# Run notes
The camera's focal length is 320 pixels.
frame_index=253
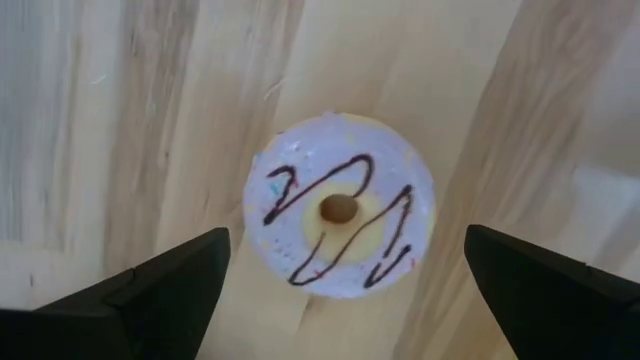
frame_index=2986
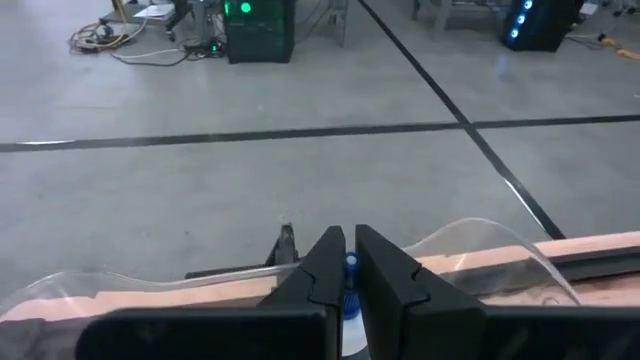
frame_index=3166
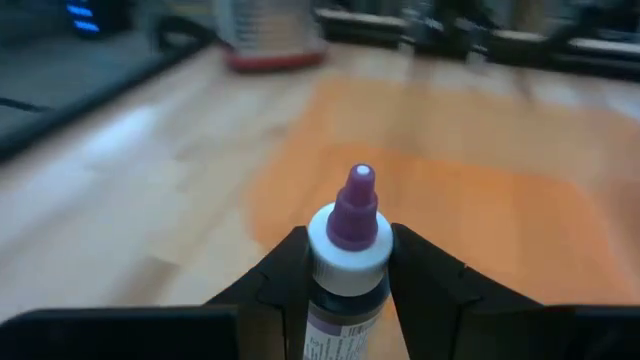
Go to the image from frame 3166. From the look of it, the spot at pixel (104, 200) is 26.7 cm from the camera.
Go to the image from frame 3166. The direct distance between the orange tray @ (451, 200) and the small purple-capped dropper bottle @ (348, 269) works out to 20.9 cm.
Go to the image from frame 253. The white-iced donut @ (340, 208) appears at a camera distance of 13.9 cm.
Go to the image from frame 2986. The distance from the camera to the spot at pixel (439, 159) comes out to 181.3 cm.
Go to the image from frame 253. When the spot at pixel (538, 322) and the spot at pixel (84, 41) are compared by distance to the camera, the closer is the spot at pixel (538, 322).
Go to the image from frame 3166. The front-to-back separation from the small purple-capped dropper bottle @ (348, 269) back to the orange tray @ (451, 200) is 18.2 cm.
